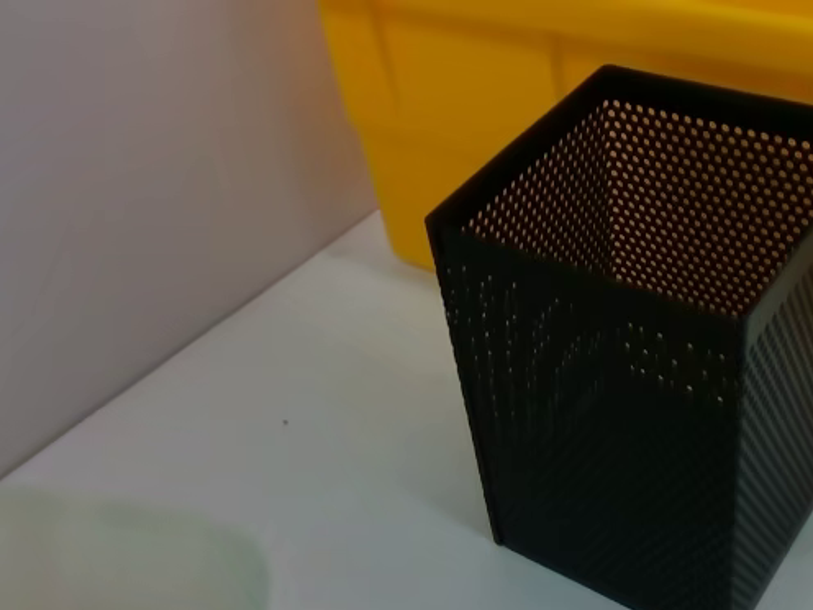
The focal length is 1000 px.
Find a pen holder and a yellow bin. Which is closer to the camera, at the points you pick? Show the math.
Pen holder: at (671, 396), depth ~ 20.3 cm
Yellow bin: at (492, 97), depth ~ 30.0 cm
Depths: 20.3 < 30.0
Closer to the camera: pen holder
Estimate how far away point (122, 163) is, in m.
0.312
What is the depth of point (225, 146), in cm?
34.0
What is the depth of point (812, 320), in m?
0.214
